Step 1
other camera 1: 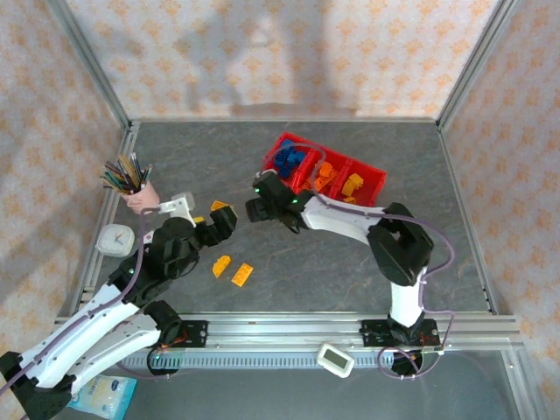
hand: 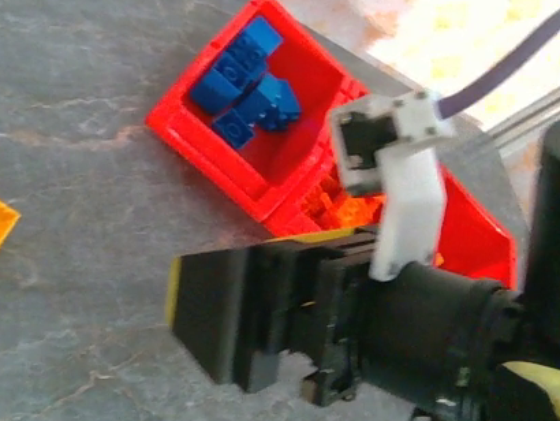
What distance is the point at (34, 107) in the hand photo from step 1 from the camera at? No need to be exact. 358 millimetres
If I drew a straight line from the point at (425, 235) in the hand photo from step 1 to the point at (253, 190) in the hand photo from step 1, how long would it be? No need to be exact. 192 millimetres
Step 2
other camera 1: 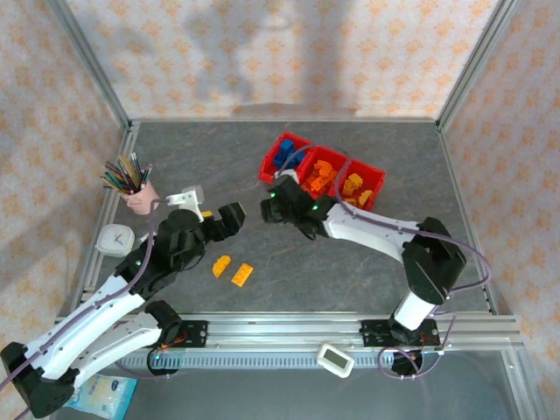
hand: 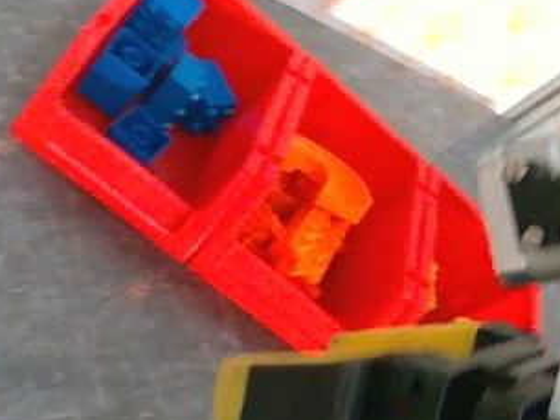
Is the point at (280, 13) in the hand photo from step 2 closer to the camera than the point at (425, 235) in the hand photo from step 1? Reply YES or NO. NO
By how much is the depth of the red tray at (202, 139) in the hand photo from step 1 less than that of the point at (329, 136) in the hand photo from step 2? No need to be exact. 132 millimetres
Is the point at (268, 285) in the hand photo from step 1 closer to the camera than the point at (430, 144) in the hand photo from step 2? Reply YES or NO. YES
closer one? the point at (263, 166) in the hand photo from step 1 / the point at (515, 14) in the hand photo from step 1 the point at (263, 166) in the hand photo from step 1
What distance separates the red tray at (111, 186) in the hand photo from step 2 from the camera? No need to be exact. 383 millimetres
